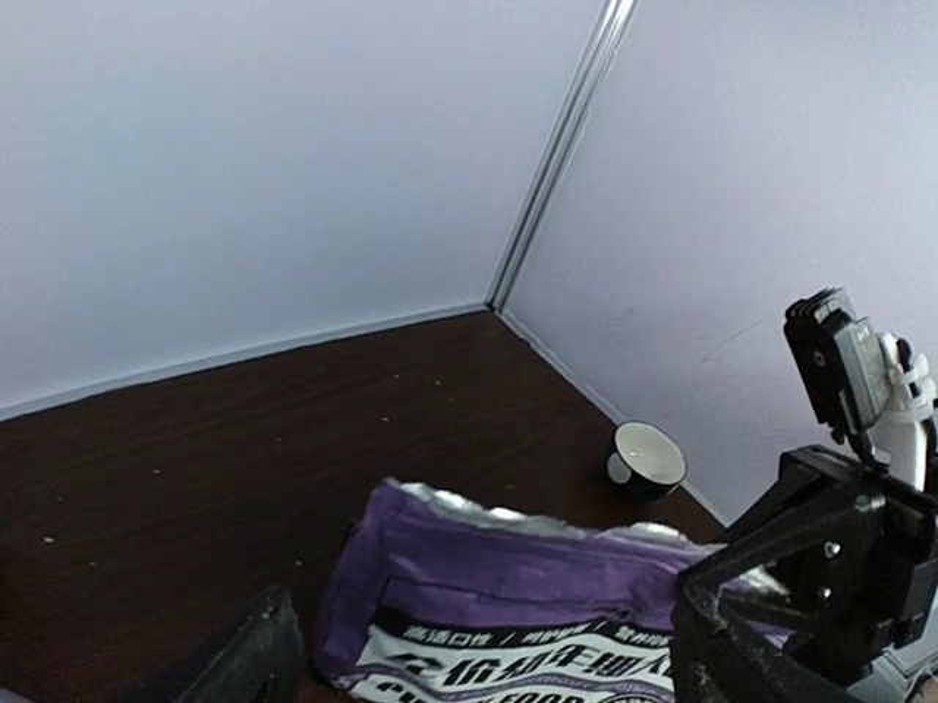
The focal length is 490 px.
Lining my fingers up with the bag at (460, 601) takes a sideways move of 0.9 centimeters left.
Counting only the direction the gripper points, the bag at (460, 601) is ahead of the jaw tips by 4.7 centimeters.
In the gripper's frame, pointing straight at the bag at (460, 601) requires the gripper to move down.
